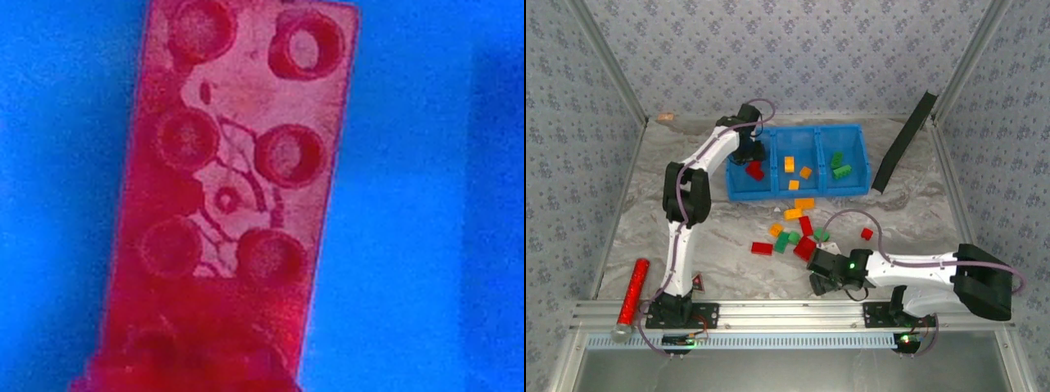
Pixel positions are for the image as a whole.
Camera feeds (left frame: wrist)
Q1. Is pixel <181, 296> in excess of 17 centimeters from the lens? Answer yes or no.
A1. no

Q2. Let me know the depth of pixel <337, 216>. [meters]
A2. Maybe 0.140 meters.

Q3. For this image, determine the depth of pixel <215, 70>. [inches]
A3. I'd estimate 4.4 inches.

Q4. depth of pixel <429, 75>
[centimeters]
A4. 14.1 centimeters, roughly.

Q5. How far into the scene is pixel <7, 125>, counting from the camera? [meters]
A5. Approximately 0.127 meters.

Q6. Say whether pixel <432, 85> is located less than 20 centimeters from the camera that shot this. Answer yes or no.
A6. yes

